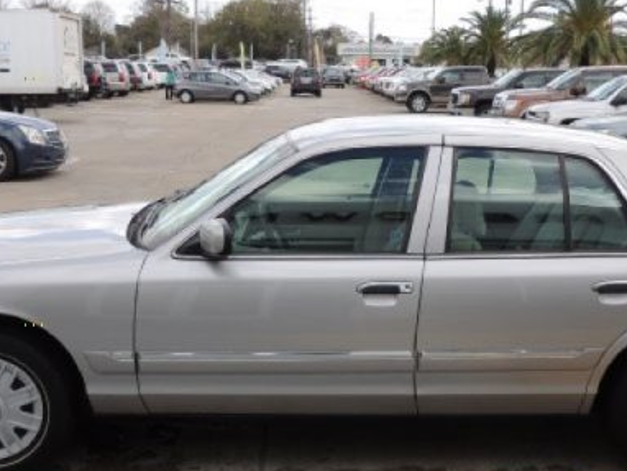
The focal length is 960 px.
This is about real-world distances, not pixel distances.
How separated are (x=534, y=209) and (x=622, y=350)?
0.69 metres

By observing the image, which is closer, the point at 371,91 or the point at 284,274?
the point at 284,274

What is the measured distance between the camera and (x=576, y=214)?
4020mm

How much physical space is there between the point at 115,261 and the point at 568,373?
1.94 m

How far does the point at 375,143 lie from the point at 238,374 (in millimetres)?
1132

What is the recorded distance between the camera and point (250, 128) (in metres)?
26.8

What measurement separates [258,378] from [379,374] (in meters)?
0.50

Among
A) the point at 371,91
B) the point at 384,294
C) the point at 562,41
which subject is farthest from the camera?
the point at 371,91

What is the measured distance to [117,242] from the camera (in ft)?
13.7

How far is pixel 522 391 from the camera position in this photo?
3.98 m

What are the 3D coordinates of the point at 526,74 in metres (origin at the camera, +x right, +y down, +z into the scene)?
(6.29, -4.76, 28.07)

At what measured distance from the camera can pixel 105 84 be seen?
44.4 meters

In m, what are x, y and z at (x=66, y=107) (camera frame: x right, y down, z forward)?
(-9.51, -4.94, 37.36)

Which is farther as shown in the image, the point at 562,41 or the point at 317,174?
the point at 562,41

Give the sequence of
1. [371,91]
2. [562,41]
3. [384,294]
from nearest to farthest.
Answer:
1. [384,294]
2. [562,41]
3. [371,91]

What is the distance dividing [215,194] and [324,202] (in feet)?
1.69

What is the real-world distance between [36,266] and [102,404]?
2.07ft

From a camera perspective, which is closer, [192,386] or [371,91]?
[192,386]

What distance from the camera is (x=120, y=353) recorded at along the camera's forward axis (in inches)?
155

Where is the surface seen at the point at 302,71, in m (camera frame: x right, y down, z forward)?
(-0.58, -9.32, 54.44)

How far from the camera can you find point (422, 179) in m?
4.02

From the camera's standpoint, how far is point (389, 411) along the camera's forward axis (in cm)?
402

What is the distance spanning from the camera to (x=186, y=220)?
407 cm
